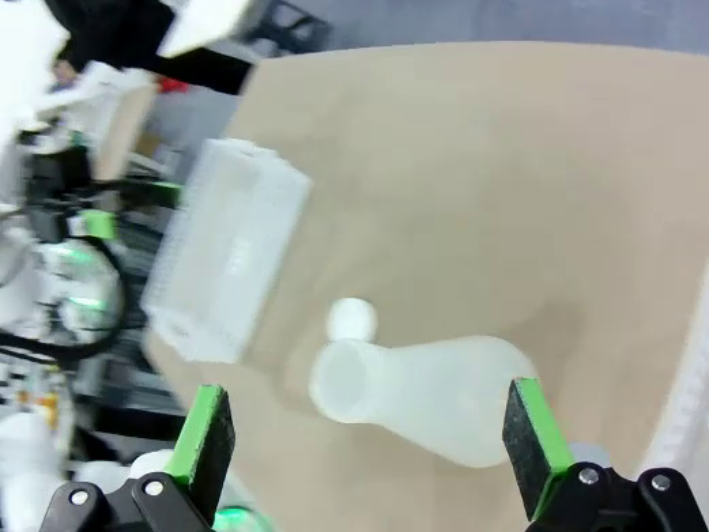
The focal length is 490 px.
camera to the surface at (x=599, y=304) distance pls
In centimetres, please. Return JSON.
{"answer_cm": 34.1}
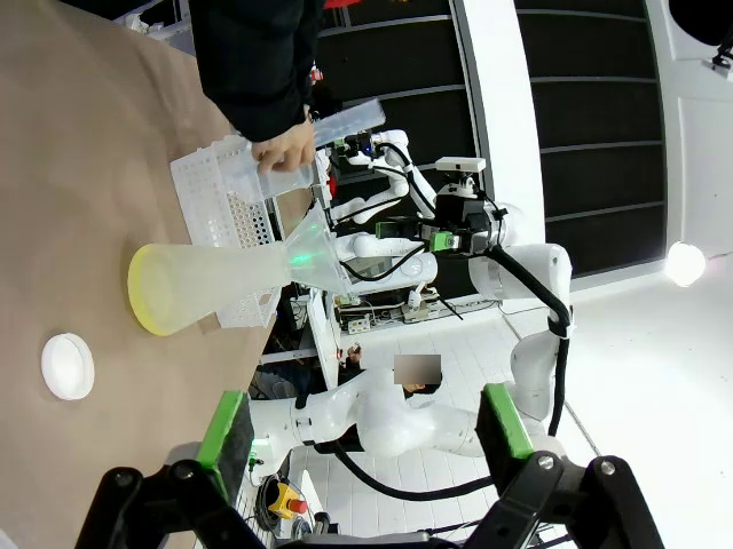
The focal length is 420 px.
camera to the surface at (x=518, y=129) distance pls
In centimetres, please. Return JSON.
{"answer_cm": 406.3}
